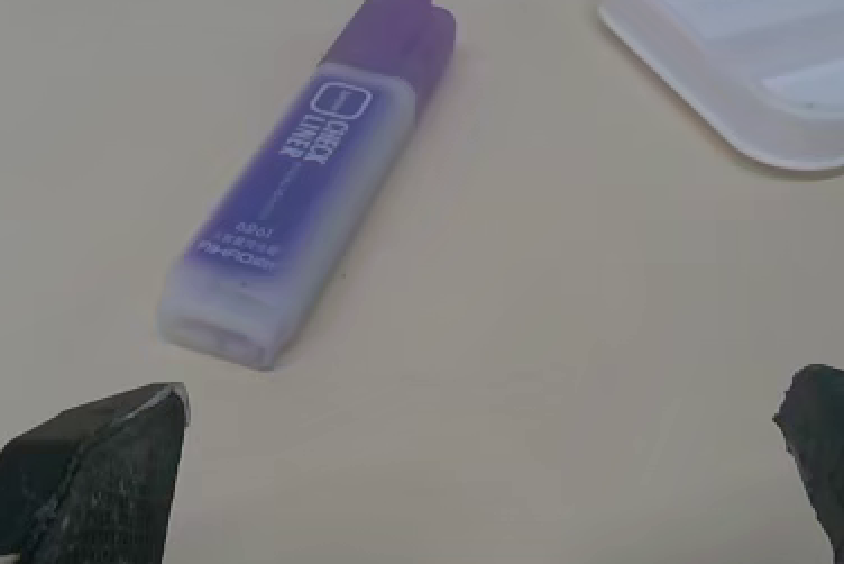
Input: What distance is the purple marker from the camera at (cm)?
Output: About 18 centimeters
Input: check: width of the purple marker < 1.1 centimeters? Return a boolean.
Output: False
